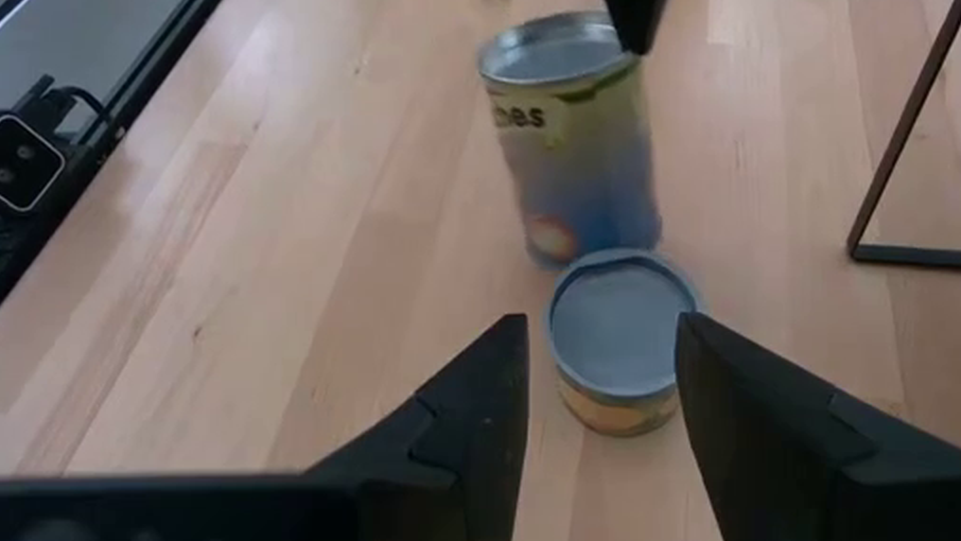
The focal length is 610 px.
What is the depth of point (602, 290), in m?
0.252
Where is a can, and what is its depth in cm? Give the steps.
Position in the image: (560, 72)
Opposite edges: (505, 156), (648, 120)
Apparent span = sqrt((648 - 505)^2 + (156 - 120)^2) = 147 px
Physical span ≈ 6.2 cm
Depth = focal length * physical span / apparent span = 610 * 6.2 / 147 = 25.7 cm
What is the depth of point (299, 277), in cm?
33.6
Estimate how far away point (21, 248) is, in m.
0.358
